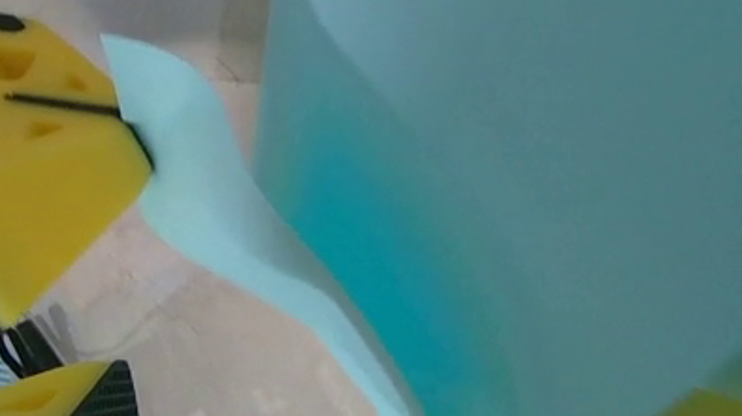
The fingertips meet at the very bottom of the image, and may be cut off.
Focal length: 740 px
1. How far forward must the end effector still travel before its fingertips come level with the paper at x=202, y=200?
46 mm
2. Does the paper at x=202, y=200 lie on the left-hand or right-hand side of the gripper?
Left
